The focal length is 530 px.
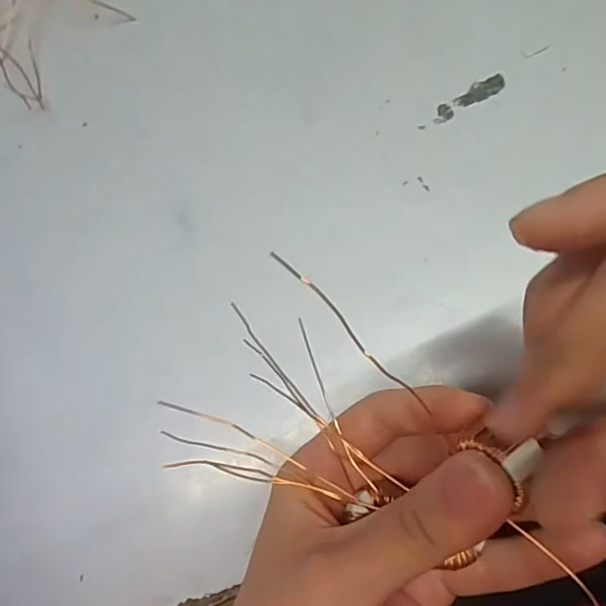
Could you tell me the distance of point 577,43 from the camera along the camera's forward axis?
23.7 centimetres

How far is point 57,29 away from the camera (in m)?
0.276

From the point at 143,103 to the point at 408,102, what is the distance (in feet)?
0.404

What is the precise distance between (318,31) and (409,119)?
6.0 cm

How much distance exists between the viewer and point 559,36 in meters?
0.239

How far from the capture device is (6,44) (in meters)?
0.273

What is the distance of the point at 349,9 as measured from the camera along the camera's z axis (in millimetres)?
258

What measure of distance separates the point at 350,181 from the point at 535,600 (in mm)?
233

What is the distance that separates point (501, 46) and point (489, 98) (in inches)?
0.94

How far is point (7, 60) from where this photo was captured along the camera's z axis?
27.0 cm

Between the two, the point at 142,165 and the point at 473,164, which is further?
the point at 142,165

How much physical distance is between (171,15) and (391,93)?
0.372ft

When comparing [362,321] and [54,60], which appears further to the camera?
[54,60]

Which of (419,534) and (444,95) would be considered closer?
(419,534)

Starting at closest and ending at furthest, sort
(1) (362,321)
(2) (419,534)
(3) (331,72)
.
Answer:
(2) (419,534) → (1) (362,321) → (3) (331,72)

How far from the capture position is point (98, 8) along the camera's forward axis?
0.275 metres

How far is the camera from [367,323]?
22.6 cm

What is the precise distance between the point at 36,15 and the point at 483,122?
0.720 ft

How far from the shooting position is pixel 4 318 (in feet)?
0.813

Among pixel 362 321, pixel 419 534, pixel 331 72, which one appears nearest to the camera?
pixel 419 534

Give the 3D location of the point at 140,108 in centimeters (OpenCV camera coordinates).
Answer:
(-7.5, -8.8, 26.2)

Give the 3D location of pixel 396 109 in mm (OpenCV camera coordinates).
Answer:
(42, -84, 246)

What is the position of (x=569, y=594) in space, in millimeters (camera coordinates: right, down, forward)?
(138, 151, 251)
